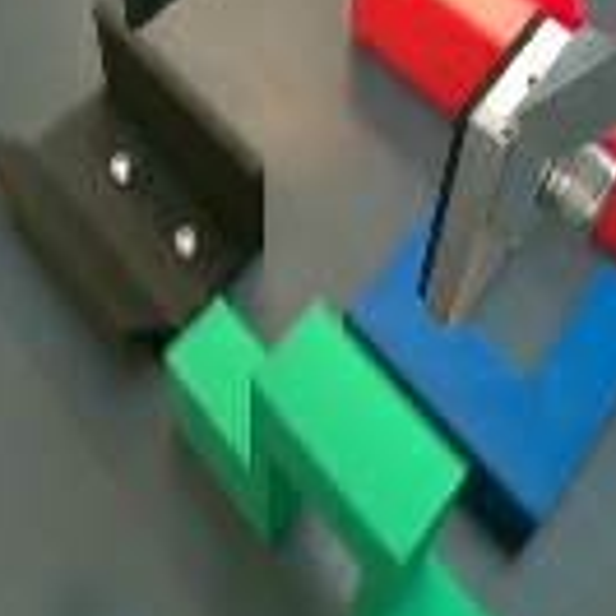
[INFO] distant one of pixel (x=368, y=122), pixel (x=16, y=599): Pixel (x=368, y=122)
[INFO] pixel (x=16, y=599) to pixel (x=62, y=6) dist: 26.8 cm
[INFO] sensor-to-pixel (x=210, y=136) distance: 33.0 cm
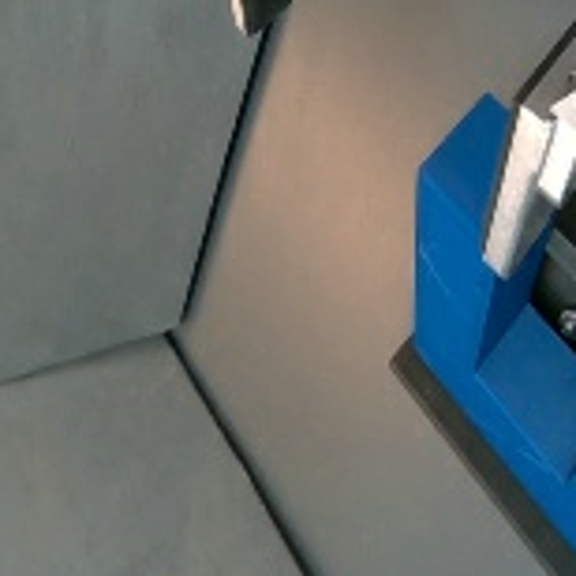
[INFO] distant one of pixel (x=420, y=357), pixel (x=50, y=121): Pixel (x=50, y=121)
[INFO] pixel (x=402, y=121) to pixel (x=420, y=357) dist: 8.5 cm
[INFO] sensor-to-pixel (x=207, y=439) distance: 39.6 cm
